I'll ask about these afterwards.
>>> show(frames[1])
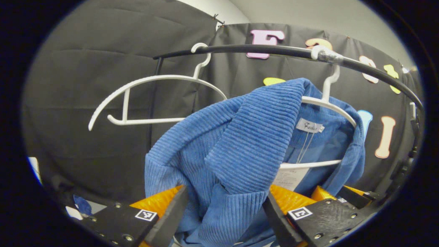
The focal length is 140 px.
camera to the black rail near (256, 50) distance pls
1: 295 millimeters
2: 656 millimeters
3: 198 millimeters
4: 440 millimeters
3
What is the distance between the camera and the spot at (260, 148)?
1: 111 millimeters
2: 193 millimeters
1
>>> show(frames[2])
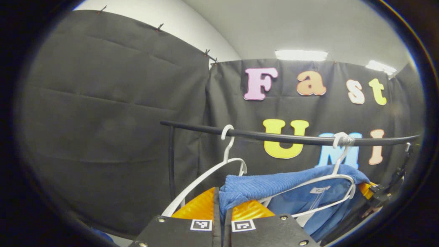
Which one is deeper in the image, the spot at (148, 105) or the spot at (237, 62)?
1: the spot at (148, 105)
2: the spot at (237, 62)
2
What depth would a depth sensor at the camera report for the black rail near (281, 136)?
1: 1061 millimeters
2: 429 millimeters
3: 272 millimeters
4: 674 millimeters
3
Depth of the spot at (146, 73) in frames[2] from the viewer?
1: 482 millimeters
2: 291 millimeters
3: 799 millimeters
3
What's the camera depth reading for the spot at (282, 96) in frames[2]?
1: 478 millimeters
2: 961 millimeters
2
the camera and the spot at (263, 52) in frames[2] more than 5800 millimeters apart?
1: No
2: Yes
1
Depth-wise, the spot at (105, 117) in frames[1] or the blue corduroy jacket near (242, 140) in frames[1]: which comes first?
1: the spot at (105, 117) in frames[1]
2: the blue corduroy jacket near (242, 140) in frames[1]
2
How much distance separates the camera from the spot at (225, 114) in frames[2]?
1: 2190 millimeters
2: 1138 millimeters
2
